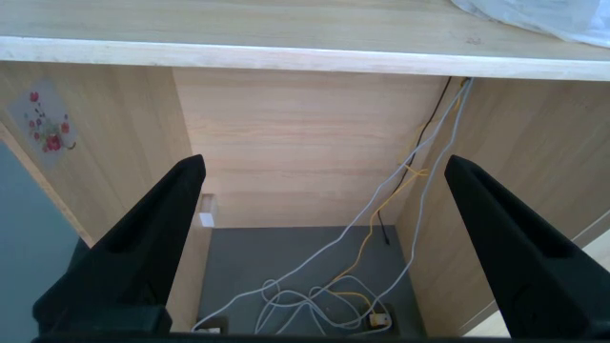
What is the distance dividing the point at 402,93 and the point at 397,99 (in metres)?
0.019

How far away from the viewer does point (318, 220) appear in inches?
46.33

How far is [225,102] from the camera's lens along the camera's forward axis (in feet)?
2.538

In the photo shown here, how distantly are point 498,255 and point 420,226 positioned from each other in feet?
3.235

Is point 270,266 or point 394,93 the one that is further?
point 270,266

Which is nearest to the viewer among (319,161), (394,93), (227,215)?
(394,93)

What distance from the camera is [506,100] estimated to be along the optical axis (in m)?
0.667

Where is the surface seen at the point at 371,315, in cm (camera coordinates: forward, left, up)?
(101.3, -20.7, -43.9)

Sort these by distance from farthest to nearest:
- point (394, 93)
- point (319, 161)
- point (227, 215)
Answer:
point (227, 215) > point (319, 161) > point (394, 93)

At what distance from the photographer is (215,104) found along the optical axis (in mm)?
773

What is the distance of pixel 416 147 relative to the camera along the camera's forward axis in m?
0.942

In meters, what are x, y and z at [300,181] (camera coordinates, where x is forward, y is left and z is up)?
(1.011, 0.020, -0.006)

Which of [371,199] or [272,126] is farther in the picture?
[371,199]

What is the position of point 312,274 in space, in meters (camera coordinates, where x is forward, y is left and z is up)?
(1.103, -0.018, -0.334)

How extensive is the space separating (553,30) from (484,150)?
18.88 inches

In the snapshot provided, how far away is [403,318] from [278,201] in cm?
56.2

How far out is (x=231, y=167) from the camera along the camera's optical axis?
93.2cm

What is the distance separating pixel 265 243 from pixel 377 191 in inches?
17.82

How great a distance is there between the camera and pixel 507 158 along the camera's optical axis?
0.668 metres

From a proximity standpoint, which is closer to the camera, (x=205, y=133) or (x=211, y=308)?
(x=205, y=133)

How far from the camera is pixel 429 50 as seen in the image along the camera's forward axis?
0.256 meters

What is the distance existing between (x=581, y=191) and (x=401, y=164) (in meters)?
0.502

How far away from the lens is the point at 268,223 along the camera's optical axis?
1160 millimetres
